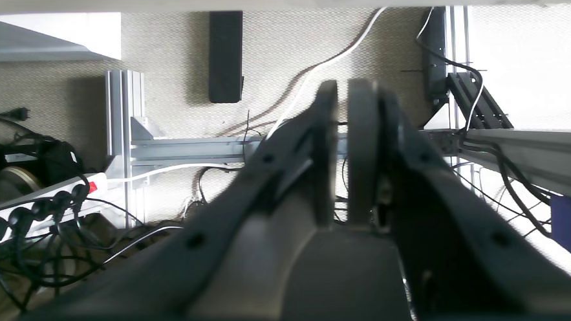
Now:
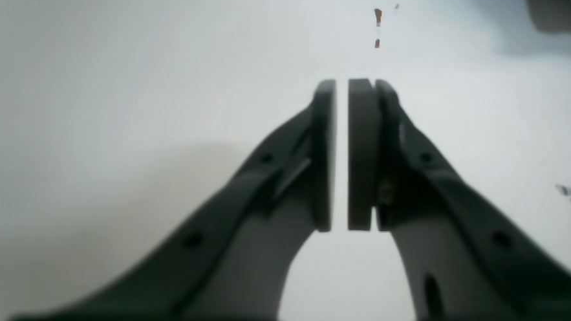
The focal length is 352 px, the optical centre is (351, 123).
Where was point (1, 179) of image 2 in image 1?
out of view
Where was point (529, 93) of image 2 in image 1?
out of view
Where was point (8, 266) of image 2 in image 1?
out of view
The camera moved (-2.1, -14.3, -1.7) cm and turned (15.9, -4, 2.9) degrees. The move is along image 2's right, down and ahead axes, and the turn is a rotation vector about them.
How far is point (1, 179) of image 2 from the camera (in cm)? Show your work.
Match in image 1: out of view, so can't triangulate
Depth ≈ 19.8 cm
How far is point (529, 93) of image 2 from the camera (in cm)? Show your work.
Match in image 1: out of view, so can't triangulate
Depth ≈ 16.7 cm
